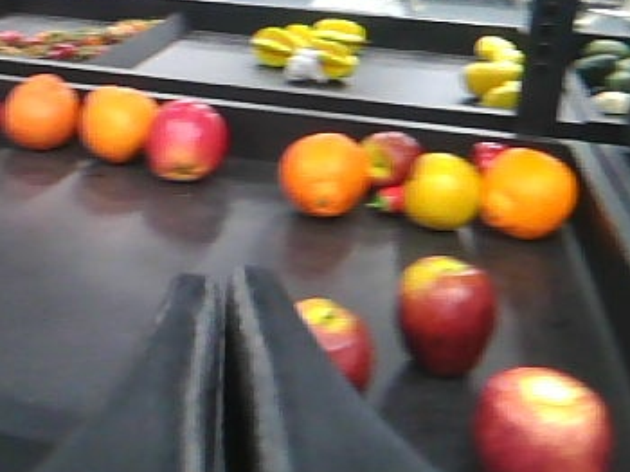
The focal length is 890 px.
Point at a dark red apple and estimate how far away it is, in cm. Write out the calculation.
Pixel: (186, 145)
Opposite edges: (186, 99), (186, 181)
Span in pixels = 181 - 99 = 82 px
True span ≈ 9.5 cm
Distance from the camera = focal length × true span / span in pixels = 890 × 9.5 / 82 = 103.1 cm
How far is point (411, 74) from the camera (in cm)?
165.9
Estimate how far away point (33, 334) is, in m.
0.695
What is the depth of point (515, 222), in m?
0.917
